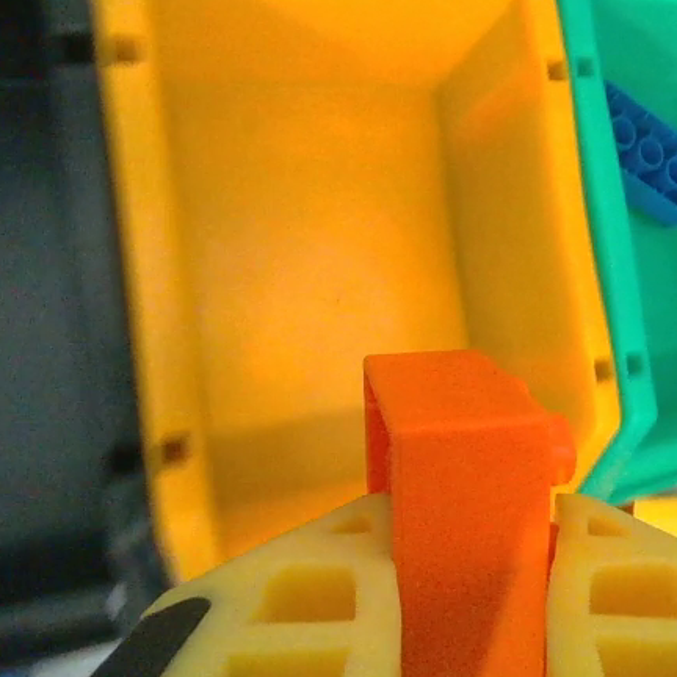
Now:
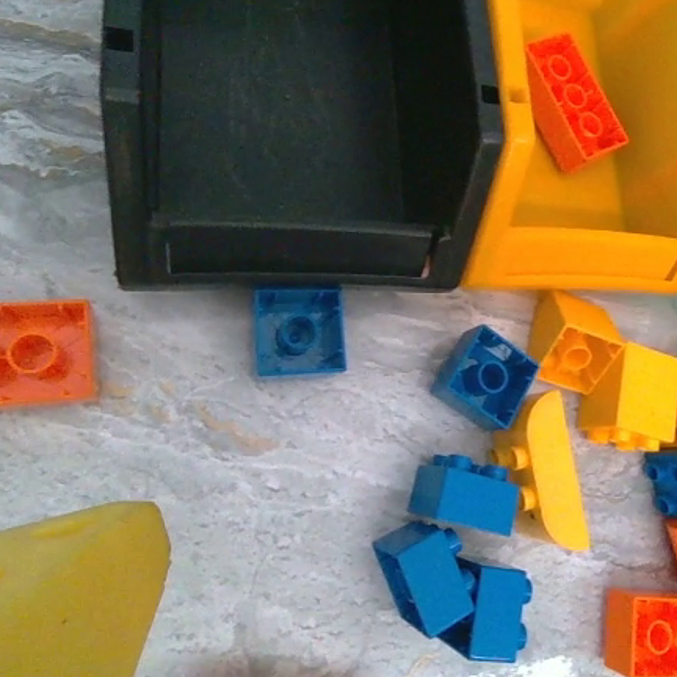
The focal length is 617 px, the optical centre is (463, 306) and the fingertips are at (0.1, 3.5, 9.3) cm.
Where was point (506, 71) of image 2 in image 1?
[156, 400]
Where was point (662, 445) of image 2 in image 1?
out of view
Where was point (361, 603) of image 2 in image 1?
out of view
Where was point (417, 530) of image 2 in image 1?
out of view
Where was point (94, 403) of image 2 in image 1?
out of view
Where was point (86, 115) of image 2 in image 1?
out of view
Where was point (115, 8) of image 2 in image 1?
out of view
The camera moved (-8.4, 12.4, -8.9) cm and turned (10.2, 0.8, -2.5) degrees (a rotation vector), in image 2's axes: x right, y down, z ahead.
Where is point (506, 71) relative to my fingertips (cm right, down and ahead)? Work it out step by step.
In image 1: (156, 400)
Lens distortion: small
Corrected for the turn = (156, 400) rotated by (-10.2, -0.8, 2.5) degrees = (125, 503)
Parallax in y = 503 - 71 = 432 px
Pixels from centre = 503 - 306 = 197 px
Depth = (focal length * move down - pixels from centre * move ahead) / parallax = (617 * 12.4 - 197 * (-8.9)) / 432 = (7650.8 - (-1753.3)) / 432 = 9404.1 / 432 = 21.8 cm
Right of the camera = (x - centre x) * depth / focal length = (506 - 463) * 21.8 / 617 = 1.5 cm
Down from the camera = (y - centre y) * depth / focal length = (71 - 306) * 21.8 / 617 = -8.3 cm
From the fingertips = (right, down, depth) - fingertips = (1.5, -8.3, 21.8) - (0.1, 3.5, 9.3) = (1.4, -11.8, 12.5) cm
Between the fingers? no
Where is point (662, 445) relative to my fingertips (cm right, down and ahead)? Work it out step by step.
In image 1: out of view, so can't triangulate
Depth by eye: about 29.4 cm
Right of the camera = (x - centre x) * depth / focal length = (662 - 463) * 29.4 / 617 = 9.5 cm
Down from the camera = (y - centre y) * depth / focal length = (445 - 306) * 29.4 / 617 = 6.6 cm
From the fingertips = (right, down, depth) - fingertips = (9.5, 6.6, 29.4) - (0.1, 3.5, 9.3) = (9.4, 3.1, 20.1) cm
Between the fingers? no
